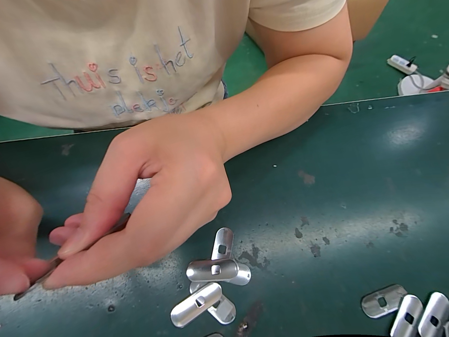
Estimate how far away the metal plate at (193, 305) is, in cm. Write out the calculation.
Edges: (171, 321), (220, 286)
True size ≈ 5.8 cm
Apparent size = √((220 - 171)² + (321 - 286)²) = 60 px
Focal length ≈ 190 px
Distance = focal length × true size / apparent size = 190 × 5.8 / 60 = 18.4 cm
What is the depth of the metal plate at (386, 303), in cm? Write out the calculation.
Edges: (362, 310), (407, 292)
True size ≈ 4.8 cm
Apparent size = √((407 - 362)² + (310 - 292)²) = 48 px
Distance = focal length × true size / apparent size = 190 × 4.8 / 48 = 19.0 cm
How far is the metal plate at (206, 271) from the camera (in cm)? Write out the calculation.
Edges: (186, 272), (237, 269)
True size ≈ 5.2 cm
Apparent size = √((237 - 186)² + (272 - 269)²) = 51 px
Distance = focal length × true size / apparent size = 190 × 5.2 / 51 = 19.4 cm
